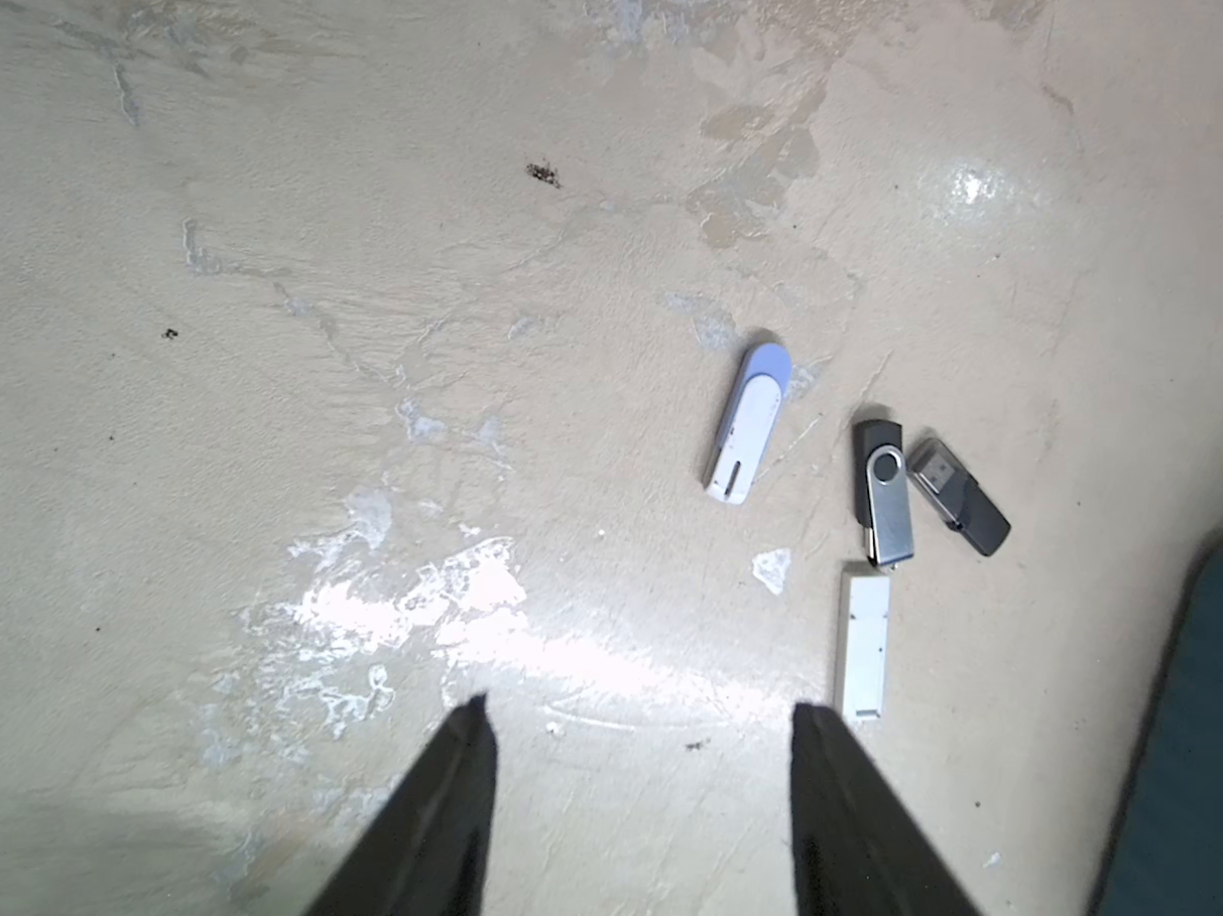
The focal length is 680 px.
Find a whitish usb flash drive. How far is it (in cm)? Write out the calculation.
Location: (763, 371)
Edge pixels: (721, 499), (775, 343)
Apparent size = √((775 - 721)² + (499 - 343)²) = 165 px
Actual size ≈ 6.0 cm
Depth = focal length × actual size / apparent size = 680 × 6.0 / 165 = 24.7 cm
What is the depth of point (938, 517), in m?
0.29
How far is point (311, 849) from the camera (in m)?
0.24
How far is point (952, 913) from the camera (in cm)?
6.1
